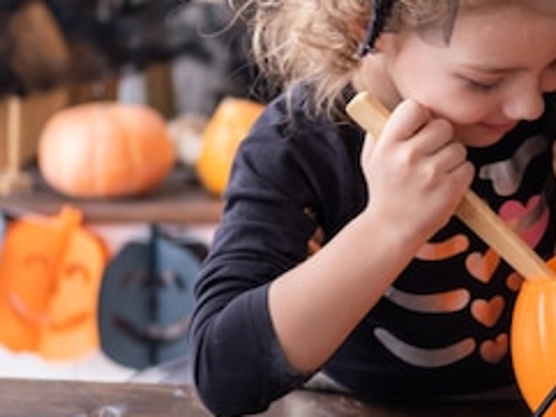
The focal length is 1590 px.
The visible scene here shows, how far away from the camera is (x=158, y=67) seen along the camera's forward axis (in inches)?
116

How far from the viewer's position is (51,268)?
2.70 m

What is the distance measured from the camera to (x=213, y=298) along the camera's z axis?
128 centimetres

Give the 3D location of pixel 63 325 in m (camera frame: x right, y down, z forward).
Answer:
(-0.36, 0.20, 2.74)

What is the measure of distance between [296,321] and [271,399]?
0.08 metres

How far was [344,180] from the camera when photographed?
1345 millimetres

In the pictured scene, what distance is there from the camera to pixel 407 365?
4.56ft

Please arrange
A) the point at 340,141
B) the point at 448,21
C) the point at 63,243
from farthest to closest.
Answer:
the point at 63,243, the point at 340,141, the point at 448,21

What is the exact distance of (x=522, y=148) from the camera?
4.46 feet

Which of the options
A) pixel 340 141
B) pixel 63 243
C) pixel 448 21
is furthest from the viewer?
pixel 63 243

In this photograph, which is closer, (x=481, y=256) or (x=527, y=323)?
(x=527, y=323)

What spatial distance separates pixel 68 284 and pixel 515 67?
1.65m

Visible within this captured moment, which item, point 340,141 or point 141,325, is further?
point 141,325

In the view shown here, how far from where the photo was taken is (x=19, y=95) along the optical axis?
2.82m

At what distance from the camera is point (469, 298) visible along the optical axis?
1.38 meters

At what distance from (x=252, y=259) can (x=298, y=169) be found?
95 mm

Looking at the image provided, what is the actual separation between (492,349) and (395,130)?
299 millimetres

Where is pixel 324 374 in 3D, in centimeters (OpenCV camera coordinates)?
(4, 16, 149)

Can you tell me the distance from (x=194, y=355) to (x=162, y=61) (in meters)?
1.69

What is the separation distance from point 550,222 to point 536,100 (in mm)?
202

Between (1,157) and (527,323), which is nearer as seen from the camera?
(527,323)

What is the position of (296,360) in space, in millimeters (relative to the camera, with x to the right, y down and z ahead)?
(14, 117, 1220)

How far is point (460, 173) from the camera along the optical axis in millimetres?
1179
